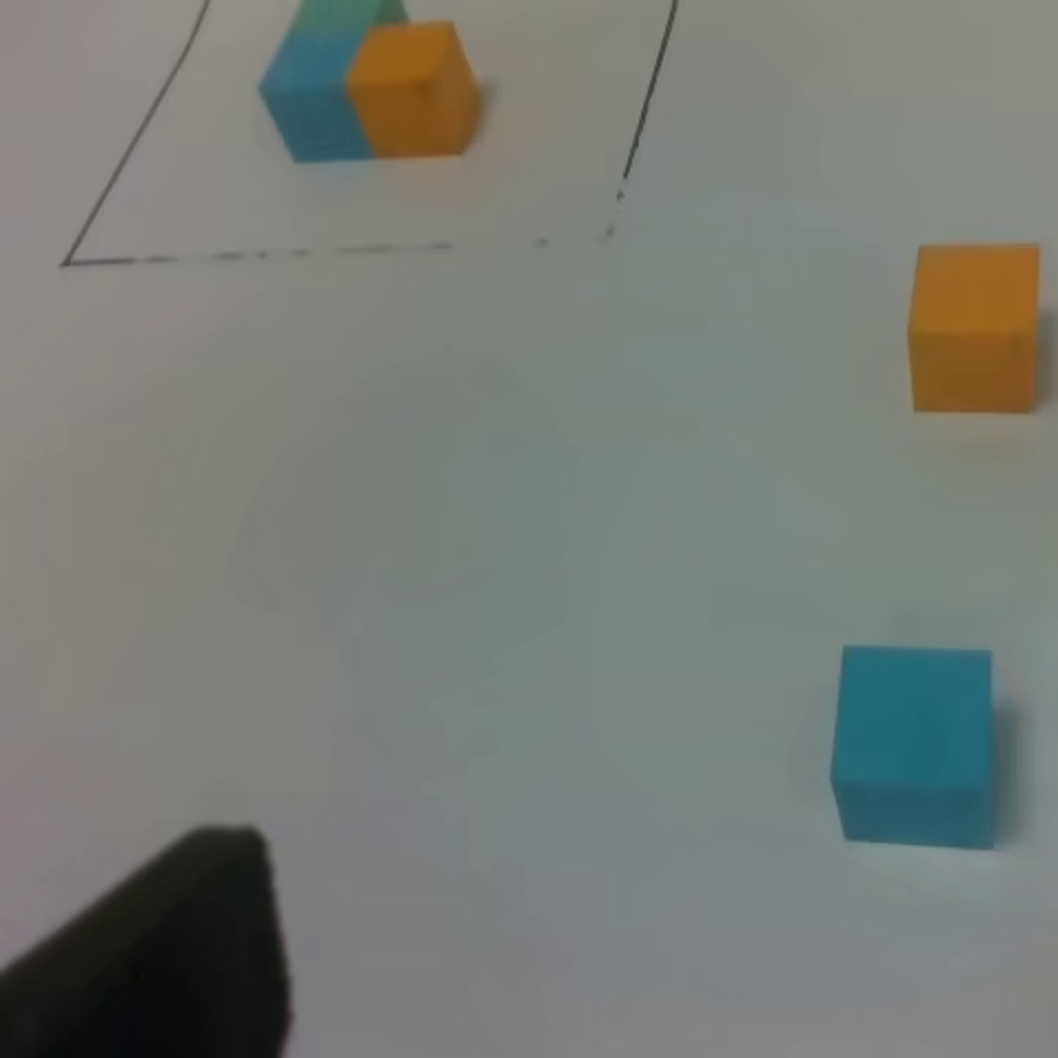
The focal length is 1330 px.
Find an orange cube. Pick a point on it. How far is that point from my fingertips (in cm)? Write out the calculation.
Where the fingertips would meet: at (757, 883), depth ≈ 12.0 cm
Orange cube: at (977, 324), depth ≈ 43.3 cm
Forward = object depth - fingertip depth = 43.3 - 12.0 = 31.3 cm
Right of the fingertips ≈ 8.3 cm
Down from the fingertips ≈ -10.1 cm
Straight-line distance = sqrt(forward^2 + right^2 + down^2) = sqrt(31.3^2 + 8.3^2 + (-10.1)^2) = 33.9 cm
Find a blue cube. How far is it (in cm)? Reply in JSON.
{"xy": [914, 744], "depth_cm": 35.3}
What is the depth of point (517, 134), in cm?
61.7
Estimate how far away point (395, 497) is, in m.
0.49
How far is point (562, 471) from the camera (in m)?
0.49
